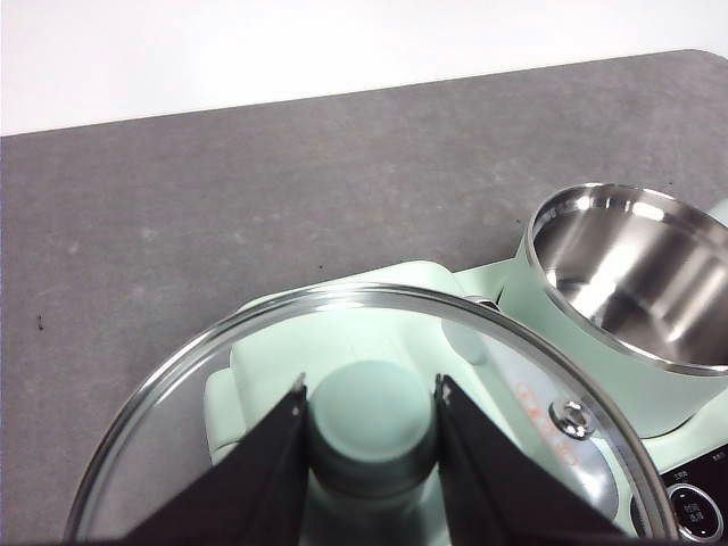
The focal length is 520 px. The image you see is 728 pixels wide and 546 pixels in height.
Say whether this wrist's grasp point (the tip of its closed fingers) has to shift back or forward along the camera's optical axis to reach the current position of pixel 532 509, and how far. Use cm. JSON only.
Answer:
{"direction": "back", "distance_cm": 5.2}

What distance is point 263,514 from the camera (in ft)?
0.277

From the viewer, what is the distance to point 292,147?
600mm

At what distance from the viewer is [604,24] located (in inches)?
30.56

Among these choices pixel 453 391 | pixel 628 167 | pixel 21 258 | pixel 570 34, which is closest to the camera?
pixel 453 391

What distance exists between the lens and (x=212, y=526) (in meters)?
0.071

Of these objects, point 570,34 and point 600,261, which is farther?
point 570,34

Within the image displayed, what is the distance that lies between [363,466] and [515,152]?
0.590 meters

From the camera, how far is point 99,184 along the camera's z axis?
20.63 inches

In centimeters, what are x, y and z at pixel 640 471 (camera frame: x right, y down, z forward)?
(7.4, 5.5, 14.4)

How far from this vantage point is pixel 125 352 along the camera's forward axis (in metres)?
0.401

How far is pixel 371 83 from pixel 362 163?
169mm

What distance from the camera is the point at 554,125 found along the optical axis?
683mm

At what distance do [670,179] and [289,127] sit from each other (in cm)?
46.4

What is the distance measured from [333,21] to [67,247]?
391 mm

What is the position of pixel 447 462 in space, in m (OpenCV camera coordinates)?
(0.015, 0.038, 0.105)

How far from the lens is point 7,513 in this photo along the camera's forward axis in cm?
31.9

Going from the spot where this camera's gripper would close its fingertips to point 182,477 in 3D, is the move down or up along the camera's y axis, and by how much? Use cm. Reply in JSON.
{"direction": "down", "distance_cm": 2.6}

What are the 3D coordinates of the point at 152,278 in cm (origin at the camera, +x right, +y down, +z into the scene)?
(-19.1, 0.4, 45.3)

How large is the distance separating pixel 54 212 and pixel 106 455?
433mm

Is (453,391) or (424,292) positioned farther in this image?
(424,292)

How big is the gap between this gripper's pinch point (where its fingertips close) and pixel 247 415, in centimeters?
6.1

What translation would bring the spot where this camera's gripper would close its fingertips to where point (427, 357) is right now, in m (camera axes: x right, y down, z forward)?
(0.019, 0.001, 0.067)

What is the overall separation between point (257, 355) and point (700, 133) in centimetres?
74.3

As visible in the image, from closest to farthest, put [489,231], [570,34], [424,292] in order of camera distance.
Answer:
1. [424,292]
2. [489,231]
3. [570,34]

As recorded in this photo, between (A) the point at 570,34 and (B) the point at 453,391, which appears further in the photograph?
(A) the point at 570,34

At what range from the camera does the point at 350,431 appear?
10.6cm
